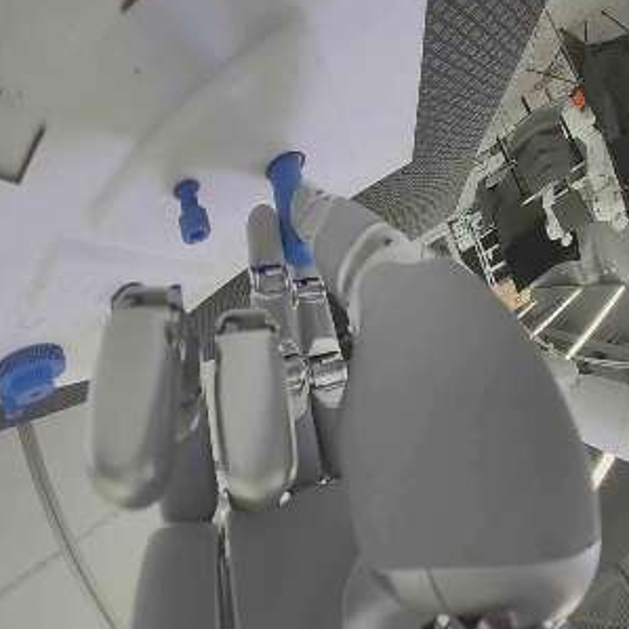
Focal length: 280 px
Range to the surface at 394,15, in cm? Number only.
8.3

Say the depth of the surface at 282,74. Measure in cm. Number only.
9.2

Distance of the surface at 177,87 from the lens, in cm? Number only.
7.7

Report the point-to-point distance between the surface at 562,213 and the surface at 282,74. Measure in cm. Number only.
276.2

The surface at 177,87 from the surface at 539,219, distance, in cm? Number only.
306.9

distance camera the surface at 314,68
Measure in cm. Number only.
9.5

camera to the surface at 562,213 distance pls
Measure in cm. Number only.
174.4

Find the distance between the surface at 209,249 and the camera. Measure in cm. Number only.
18.4

